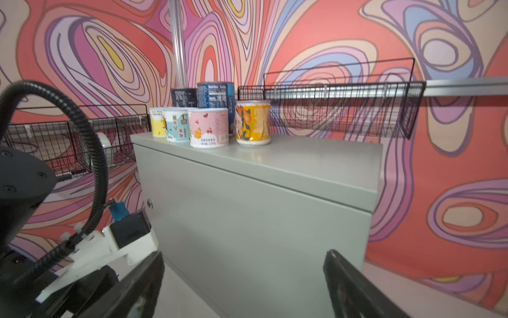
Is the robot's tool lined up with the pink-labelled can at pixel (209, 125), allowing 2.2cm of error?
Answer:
no
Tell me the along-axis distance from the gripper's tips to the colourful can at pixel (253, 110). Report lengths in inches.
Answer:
Still 9.7in.
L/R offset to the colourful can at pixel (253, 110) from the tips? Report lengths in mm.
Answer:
20mm right, roughly.
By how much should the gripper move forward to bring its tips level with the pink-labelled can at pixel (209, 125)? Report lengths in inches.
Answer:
About 9.3in, forward only.
